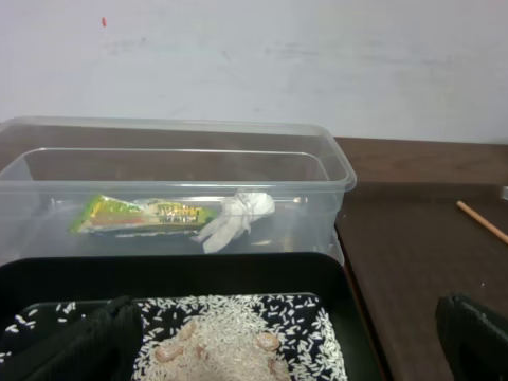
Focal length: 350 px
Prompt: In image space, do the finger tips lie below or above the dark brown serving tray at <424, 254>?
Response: below

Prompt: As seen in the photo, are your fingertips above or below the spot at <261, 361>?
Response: above

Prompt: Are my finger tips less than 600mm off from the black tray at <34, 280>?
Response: yes

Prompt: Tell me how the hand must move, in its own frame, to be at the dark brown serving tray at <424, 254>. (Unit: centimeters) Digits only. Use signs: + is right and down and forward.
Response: (14.5, 14.8, 22.6)

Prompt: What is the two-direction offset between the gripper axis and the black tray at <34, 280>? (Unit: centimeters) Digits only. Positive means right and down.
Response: (-19.4, 10.5)

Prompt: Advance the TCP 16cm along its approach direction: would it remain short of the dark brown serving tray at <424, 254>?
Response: yes

